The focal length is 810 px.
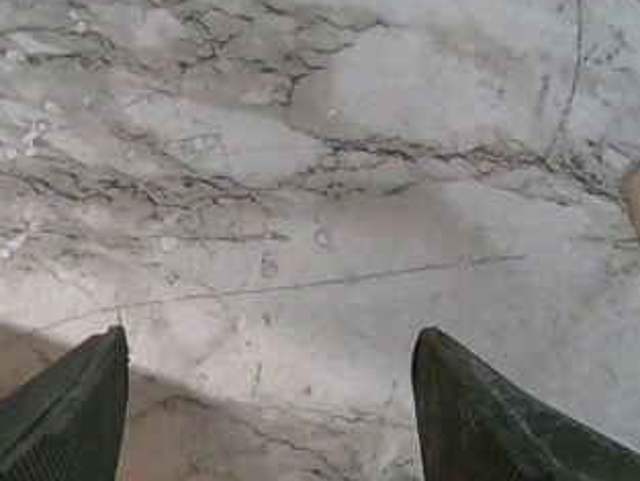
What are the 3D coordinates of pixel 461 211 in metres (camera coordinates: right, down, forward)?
(0.051, -0.010, 0.298)

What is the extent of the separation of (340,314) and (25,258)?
11.2 centimetres

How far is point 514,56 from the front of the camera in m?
0.311

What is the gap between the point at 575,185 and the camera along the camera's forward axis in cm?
30.5

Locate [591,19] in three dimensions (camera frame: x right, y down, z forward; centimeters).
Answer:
(10.5, -8.6, 31.7)

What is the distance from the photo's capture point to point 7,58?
28.7cm

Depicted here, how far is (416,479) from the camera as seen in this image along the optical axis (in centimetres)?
27.9

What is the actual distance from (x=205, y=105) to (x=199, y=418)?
112 millimetres

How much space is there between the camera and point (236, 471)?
272mm

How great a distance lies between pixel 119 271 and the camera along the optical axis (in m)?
0.279

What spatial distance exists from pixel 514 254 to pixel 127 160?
14.4 centimetres

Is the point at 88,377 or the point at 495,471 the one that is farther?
the point at 88,377

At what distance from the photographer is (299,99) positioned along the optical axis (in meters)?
0.298

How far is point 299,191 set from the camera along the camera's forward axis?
0.292 metres

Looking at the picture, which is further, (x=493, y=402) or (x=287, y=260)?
(x=287, y=260)

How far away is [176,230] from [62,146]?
0.168 ft

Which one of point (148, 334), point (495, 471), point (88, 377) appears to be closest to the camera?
point (495, 471)

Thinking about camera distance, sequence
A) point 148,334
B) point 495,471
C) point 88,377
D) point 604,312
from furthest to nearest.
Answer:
1. point 604,312
2. point 148,334
3. point 88,377
4. point 495,471

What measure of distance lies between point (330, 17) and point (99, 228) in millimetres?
117

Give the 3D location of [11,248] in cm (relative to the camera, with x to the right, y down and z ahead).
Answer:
(-10.8, 0.3, 27.6)

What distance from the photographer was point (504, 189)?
30.1cm

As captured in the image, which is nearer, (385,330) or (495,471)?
(495,471)

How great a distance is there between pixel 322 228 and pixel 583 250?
97 millimetres
